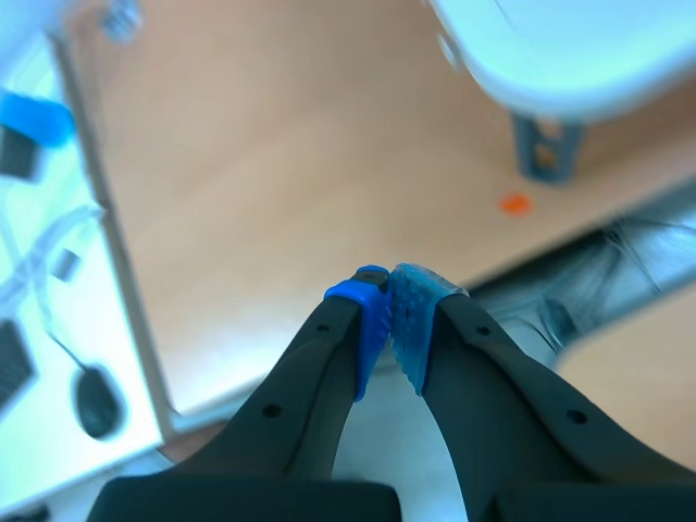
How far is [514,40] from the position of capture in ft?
0.66

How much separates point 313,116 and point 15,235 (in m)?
0.57

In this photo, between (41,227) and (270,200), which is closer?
(270,200)

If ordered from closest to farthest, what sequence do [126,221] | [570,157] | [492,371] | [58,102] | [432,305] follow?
[492,371] < [432,305] < [570,157] < [126,221] < [58,102]

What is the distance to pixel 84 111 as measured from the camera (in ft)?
2.22

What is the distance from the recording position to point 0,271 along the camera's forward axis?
28.49 inches

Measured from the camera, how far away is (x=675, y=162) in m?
0.37

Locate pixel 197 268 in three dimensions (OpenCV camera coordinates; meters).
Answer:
(-0.202, -0.002, 0.561)

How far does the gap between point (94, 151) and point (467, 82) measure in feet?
1.85

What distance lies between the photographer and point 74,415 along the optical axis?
2.058 feet

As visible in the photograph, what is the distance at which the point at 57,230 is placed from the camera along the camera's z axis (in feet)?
2.19

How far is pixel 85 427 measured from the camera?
582 millimetres

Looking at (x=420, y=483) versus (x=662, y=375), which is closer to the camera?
(x=662, y=375)

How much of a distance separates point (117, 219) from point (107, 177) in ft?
0.24

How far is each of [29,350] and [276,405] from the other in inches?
31.39

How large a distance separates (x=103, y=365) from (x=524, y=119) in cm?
61.9

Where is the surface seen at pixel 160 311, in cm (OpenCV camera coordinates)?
(-26.2, 5.7, 58.4)

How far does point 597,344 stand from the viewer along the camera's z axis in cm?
36.3

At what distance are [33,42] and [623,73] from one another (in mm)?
913

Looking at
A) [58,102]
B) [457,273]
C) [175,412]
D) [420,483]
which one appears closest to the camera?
[457,273]

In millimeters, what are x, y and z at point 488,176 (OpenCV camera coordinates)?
(138, -94, 430)

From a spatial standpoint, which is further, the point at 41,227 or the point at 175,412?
the point at 41,227

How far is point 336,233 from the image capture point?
1.599 feet
